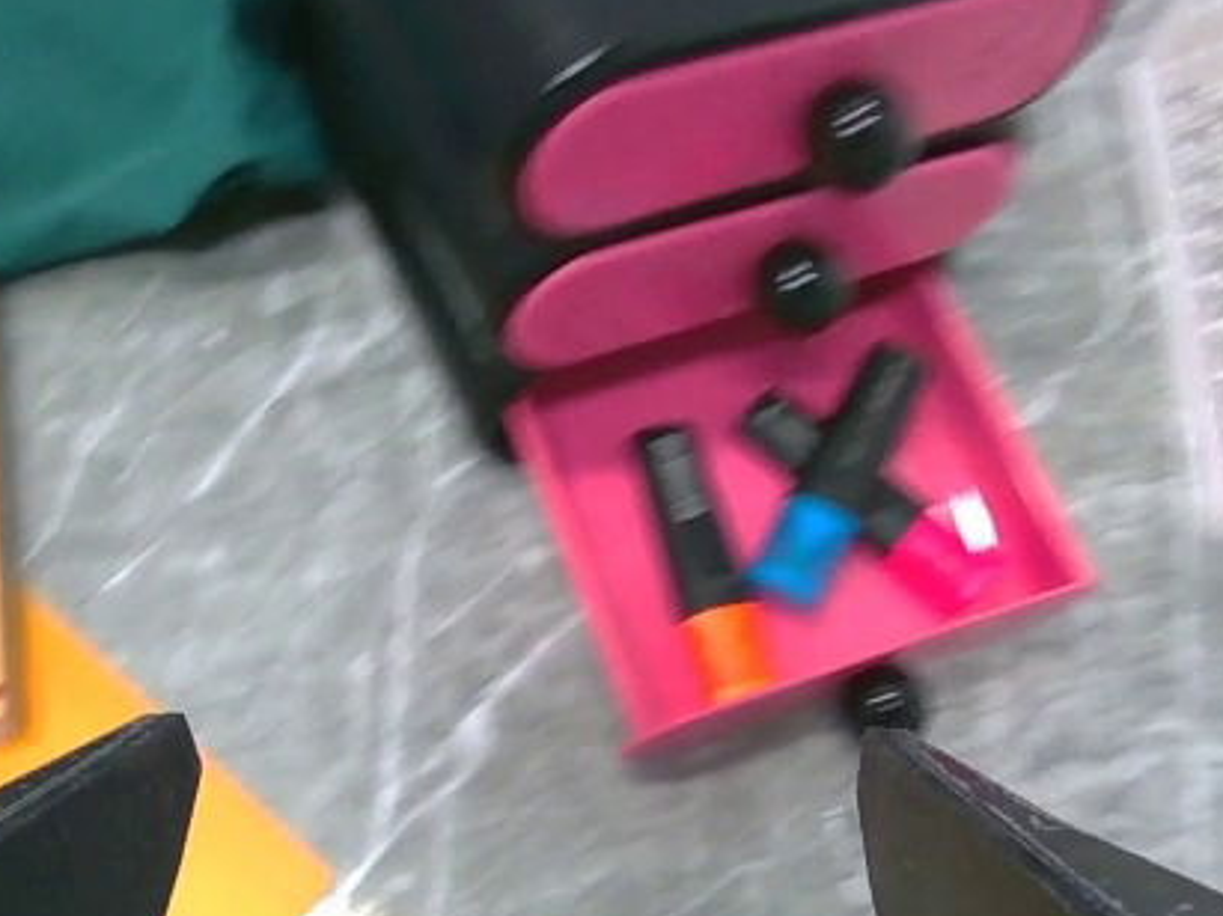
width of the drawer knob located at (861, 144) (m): 0.023
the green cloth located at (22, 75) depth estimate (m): 0.424
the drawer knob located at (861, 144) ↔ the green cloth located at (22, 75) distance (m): 0.311
